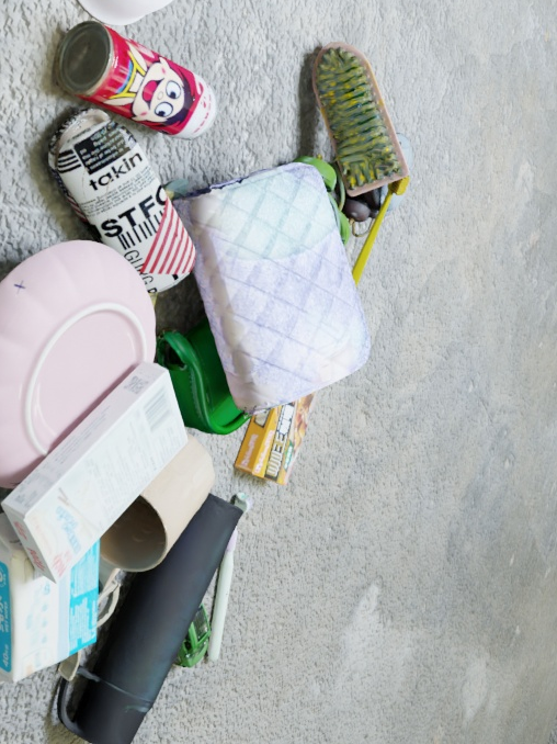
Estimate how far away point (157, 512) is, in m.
0.814
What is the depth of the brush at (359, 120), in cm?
97.6
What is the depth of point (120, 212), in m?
0.741
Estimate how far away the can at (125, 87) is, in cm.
75.5
